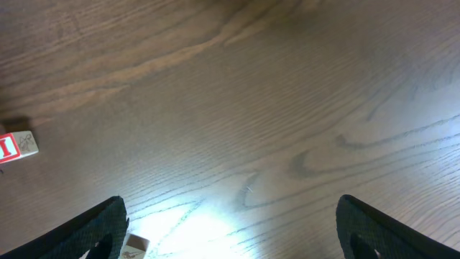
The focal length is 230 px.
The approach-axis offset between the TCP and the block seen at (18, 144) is 16.6 cm.
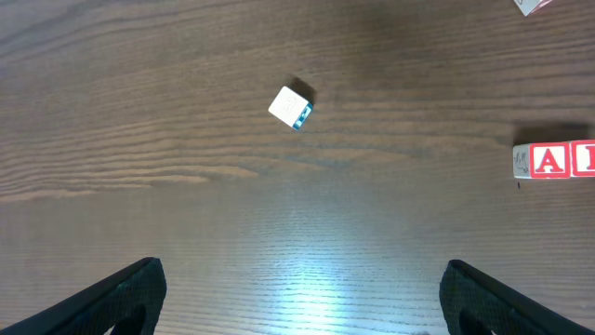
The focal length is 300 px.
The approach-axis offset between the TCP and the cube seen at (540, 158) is 15.8 cm.
